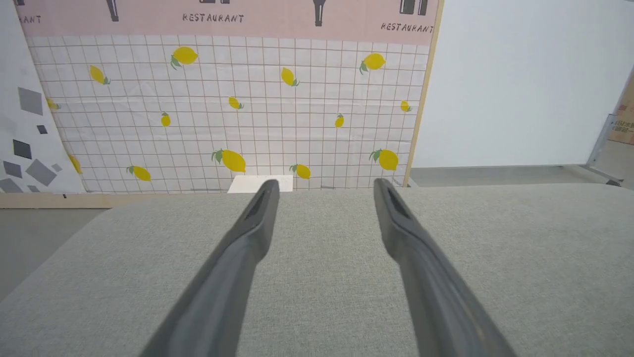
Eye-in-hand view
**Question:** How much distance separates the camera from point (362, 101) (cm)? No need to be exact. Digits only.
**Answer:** 83

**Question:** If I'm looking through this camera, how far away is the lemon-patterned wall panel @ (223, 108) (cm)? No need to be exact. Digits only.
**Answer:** 80

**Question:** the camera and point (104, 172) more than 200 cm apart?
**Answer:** no

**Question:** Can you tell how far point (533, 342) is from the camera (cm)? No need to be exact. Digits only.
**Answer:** 19

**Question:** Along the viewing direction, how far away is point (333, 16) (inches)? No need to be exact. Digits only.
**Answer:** 28

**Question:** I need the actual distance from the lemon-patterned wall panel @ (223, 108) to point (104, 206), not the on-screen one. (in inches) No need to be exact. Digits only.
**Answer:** 25

